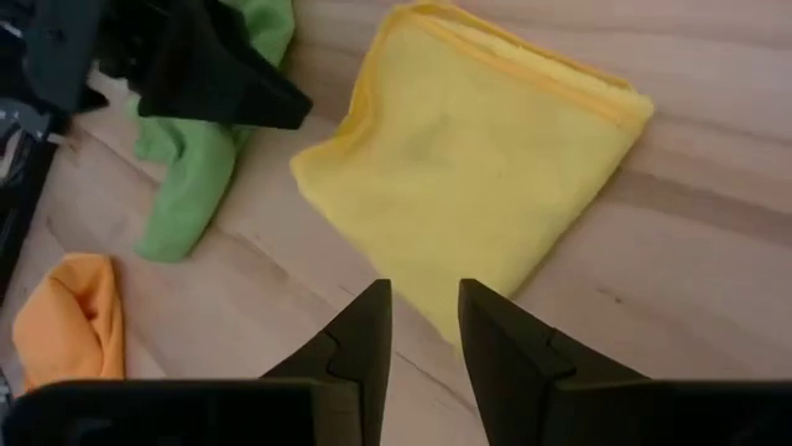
| the towel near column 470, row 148 left-right offset from the jaws | 3.5 cm to the right |
| approach-axis distance from the gripper tips to the towel | 13.6 cm |
| fingers-to-towel vertical offset, gripper frame | 1.7 cm up |
